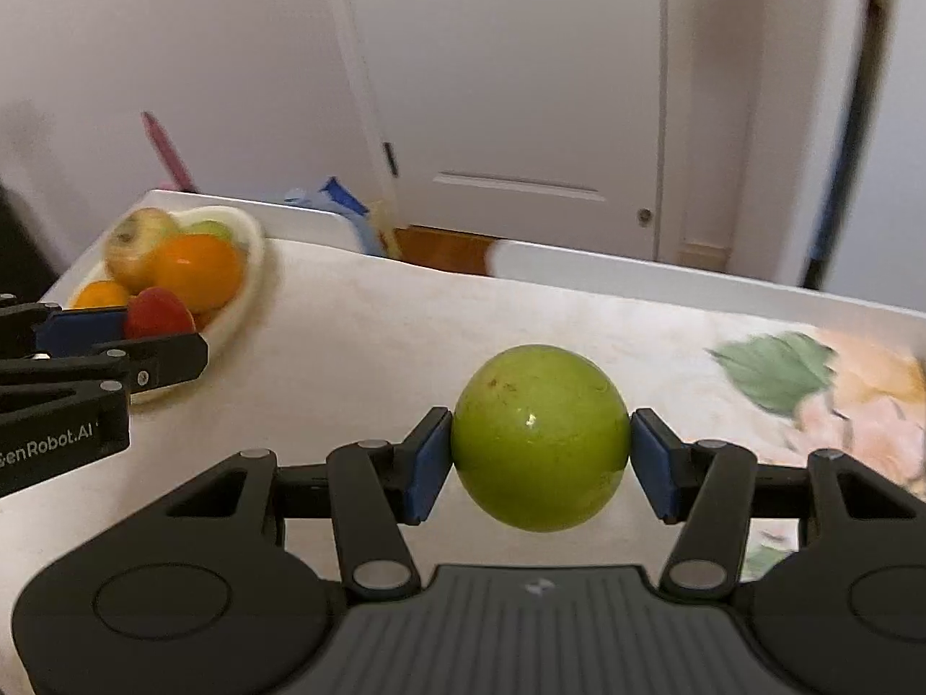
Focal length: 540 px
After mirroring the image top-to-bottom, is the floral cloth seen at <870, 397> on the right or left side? right
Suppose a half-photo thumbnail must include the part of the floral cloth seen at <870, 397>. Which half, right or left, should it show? right
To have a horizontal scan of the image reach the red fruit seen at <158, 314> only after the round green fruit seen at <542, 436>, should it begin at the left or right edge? right
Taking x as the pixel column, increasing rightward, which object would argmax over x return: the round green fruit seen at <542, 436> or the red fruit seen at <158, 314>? the round green fruit
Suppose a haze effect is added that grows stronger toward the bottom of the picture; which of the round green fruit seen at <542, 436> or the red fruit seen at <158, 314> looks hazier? the round green fruit
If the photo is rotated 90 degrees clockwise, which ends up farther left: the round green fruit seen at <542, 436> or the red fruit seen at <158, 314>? the round green fruit
